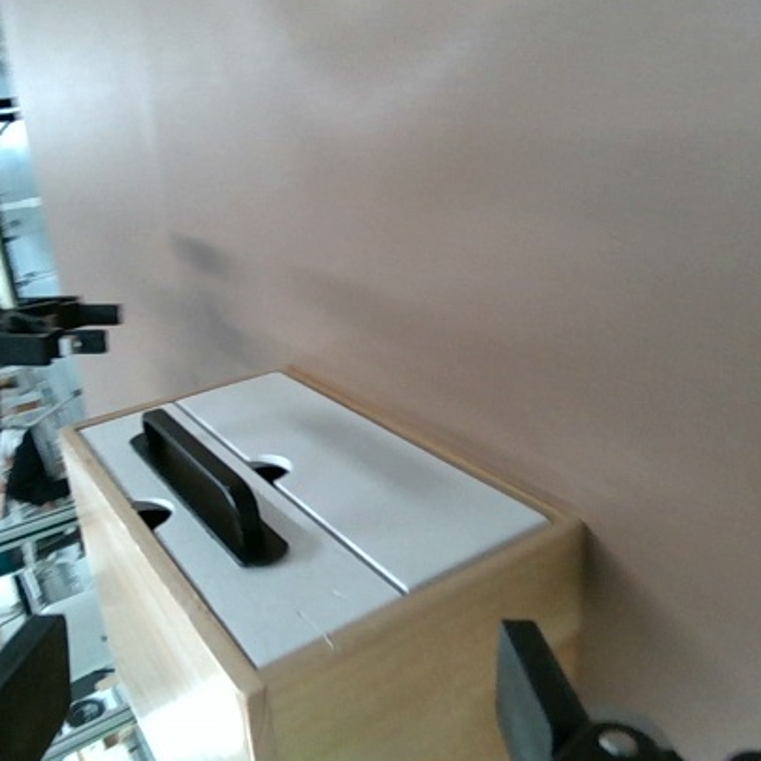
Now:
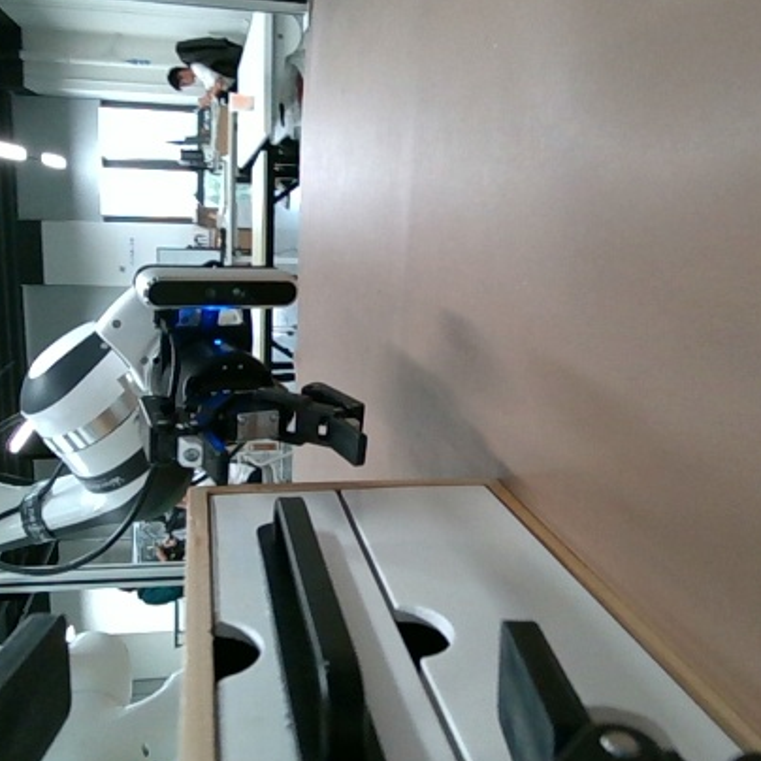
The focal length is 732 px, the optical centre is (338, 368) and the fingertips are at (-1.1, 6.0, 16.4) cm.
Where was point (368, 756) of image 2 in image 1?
[264, 532]
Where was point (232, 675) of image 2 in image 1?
[160, 525]
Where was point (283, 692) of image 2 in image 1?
[198, 522]
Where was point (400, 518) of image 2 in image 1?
[228, 407]
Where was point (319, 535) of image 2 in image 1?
[184, 428]
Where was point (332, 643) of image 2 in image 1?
[227, 478]
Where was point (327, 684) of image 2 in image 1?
[233, 500]
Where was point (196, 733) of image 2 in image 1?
[156, 554]
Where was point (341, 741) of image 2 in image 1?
[249, 529]
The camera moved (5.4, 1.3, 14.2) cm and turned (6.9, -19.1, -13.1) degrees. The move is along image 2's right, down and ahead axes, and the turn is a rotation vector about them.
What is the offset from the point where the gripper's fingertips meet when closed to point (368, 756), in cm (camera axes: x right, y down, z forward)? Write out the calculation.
Match in image 1: (264, 532)
Lens distortion: small
Corrected for the turn = (264, 532) rotated by (-6.9, 19.1, 13.1) degrees = (463, 637)
Parallax in y = 637 - 756 = -119 px
Pixels from centre = 637 - 368 = 269 px
Depth = (focal length × move down - pixels from centre × move ahead) / parallax = (732 × 1.3 - 269 × 14.2) / (-119) = (951.6 - 3819.8) / (-119) = -2868.2 / (-119) = 24.1 cm
Right of the camera = (x - centre x) × depth / focal length = (368 - 338) × 24.1 / 732 = 1.0 cm
Down from the camera = (y - centre y) × depth / focal length = (756 - 368) × 24.1 / 732 = 12.8 cm
From the fingertips = (right, down, depth) - fingertips = (1.0, 12.8, 24.1) - (-1.1, 6.0, 16.4) = (2.1, 6.8, 7.7) cm
Would the fingertips close on that exact spot? no
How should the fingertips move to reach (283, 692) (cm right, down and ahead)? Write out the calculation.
Match in image 1: (198, 522)
Lens distortion: small
Corrected for the turn = (198, 522) rotated by (-6.9, 19.1, 13.1) degrees = (400, 605)
Parallax in x = 400 - 283 = 117 px
Pixels from centre = 400 - 338 = 62 px
Depth = (focal length × move right - pixels from centre × move ahead) / parallax = (732 × 5.4 - 62 × 14.2) / 117 = (3952.8 - 880.4) / 117 = 3072.4 / 117 = 26.3 cm
Right of the camera = (x - centre x) × depth / focal length = (283 - 338) × 26.3 / 732 = -2.0 cm
Down from the camera = (y - centre y) × depth / focal length = (692 - 368) × 26.3 / 732 = 11.6 cm
From the fingertips = (right, down, depth) - fingertips = (-2.0, 11.6, 26.3) - (-1.1, 6.0, 16.4) = (-0.9, 5.6, 9.9) cm
Would the fingertips close on that exact spot? no
